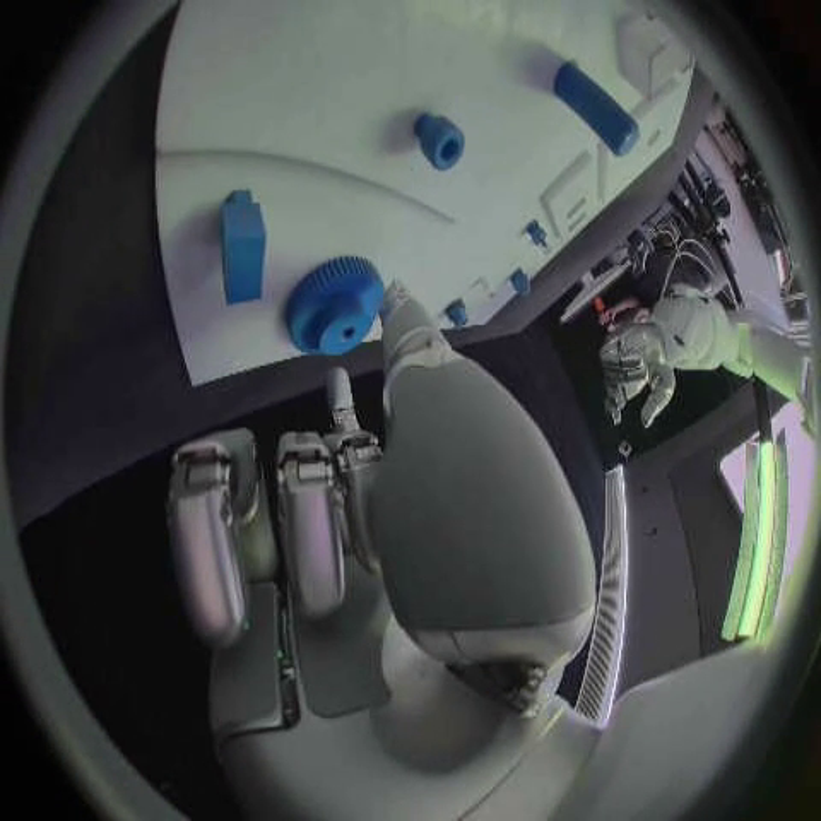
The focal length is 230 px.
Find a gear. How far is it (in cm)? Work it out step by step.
Position in the image: (334, 307)
Edge pixels: (290, 338), (381, 277)
Size in the image = √((381 − 290)² + (338 − 277)²) = 110 px
Physical size ≈ 5.9 cm
Depth = focal length × physical size / size in the image = 230 × 5.9 / 110 = 12.3 cm
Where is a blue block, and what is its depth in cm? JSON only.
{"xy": [245, 245], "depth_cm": 5.0}
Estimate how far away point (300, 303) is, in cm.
10.9
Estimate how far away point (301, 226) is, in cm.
8.1
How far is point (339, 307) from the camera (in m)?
0.115
